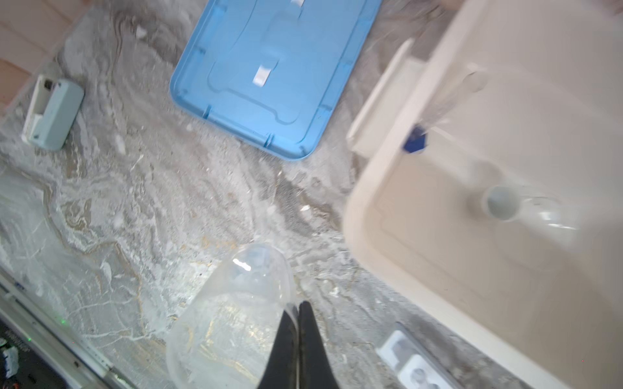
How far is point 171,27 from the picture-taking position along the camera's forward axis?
360mm

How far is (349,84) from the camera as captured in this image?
334 mm

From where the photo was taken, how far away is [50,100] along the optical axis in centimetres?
32.5

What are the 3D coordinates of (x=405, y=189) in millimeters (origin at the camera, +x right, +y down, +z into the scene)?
(157, -2, 314)

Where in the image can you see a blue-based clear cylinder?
[438, 108]

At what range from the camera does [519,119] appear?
0.770ft

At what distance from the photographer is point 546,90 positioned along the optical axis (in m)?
0.201

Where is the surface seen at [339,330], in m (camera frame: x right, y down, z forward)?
(0.061, 0.182, 0.303)

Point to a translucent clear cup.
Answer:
(232, 313)

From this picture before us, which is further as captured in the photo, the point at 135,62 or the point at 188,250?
the point at 135,62

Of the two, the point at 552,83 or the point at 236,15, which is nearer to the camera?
the point at 552,83

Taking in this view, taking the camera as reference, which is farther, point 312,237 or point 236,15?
point 236,15

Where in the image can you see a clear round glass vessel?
[539,212]

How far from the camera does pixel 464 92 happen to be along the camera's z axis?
24.5cm

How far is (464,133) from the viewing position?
0.293 m

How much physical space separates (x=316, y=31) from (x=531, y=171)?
1.145 ft

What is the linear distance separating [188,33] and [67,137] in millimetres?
250

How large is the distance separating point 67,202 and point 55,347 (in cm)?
20.2

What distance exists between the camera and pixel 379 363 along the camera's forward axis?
296 millimetres

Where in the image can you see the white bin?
(388, 208)

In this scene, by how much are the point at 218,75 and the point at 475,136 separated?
37.7cm
